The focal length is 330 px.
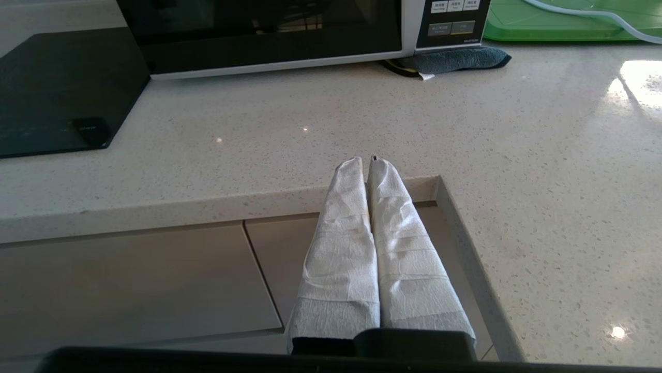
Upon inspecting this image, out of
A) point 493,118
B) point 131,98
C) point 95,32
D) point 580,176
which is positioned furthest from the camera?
point 95,32

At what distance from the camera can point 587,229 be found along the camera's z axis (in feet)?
0.942

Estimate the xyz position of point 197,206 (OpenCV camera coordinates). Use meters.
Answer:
(-0.144, 0.022, 0.350)

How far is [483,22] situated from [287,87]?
295 millimetres

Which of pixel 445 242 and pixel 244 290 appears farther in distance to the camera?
pixel 244 290

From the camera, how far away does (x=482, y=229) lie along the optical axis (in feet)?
0.965

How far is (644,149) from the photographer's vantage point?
0.351m

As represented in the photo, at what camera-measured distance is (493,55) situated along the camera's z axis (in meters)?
0.493

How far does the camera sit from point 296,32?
45.7 cm

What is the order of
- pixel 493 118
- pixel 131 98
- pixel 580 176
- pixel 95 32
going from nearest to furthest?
pixel 580 176, pixel 493 118, pixel 131 98, pixel 95 32

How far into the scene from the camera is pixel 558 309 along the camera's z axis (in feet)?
0.791

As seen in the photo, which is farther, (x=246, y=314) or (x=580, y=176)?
(x=246, y=314)

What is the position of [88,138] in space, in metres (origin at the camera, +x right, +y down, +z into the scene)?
(-0.317, -0.062, 0.422)

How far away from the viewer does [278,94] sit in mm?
476

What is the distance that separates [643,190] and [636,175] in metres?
0.021

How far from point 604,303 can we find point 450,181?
0.155m

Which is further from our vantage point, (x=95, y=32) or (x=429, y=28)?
(x=95, y=32)

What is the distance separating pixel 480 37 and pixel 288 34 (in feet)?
0.918

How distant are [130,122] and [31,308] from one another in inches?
11.72

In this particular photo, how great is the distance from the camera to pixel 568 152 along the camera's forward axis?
355mm

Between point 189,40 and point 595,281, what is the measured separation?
522 mm

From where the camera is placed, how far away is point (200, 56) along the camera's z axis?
1.517 feet

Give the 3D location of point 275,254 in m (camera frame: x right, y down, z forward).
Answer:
(-0.078, 0.090, 0.442)
